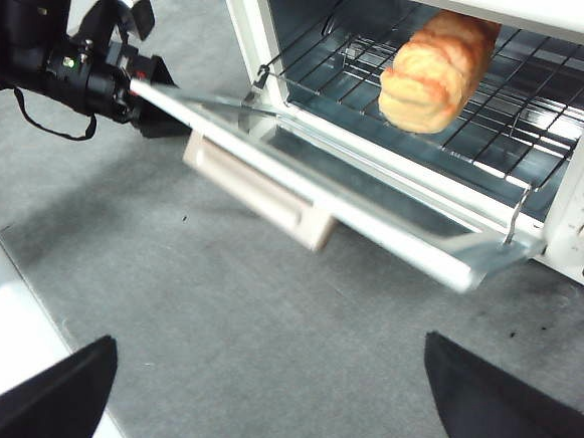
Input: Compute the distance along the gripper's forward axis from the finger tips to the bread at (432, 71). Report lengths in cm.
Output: 22.0 centimetres.
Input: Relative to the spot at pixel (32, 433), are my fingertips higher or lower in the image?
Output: Higher.
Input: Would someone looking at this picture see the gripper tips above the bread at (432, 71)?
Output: No.
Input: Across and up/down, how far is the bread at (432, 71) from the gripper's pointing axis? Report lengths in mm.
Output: Right 108 millimetres / up 67 millimetres.
